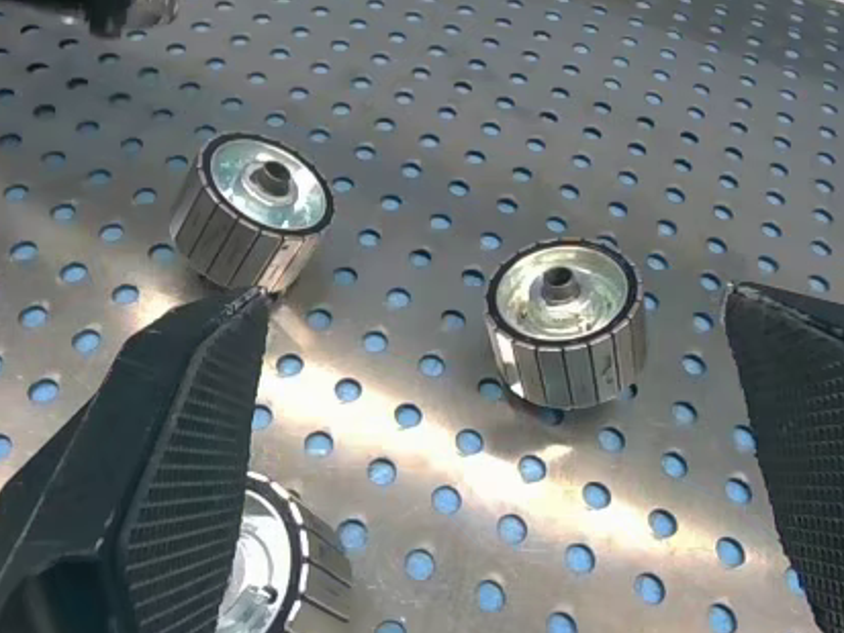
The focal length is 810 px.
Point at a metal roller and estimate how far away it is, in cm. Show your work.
Location: (567, 313)
Edge pixels: (566, 239), (566, 407)
Apparent span = 407 - 239 = 168 px
True span ≈ 4.3 cm
Distance from the camera = focal length × true span / apparent span = 810 × 4.3 / 168 = 20.7 cm
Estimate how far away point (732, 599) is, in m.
0.181
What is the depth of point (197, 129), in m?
0.261
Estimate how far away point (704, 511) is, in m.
0.195
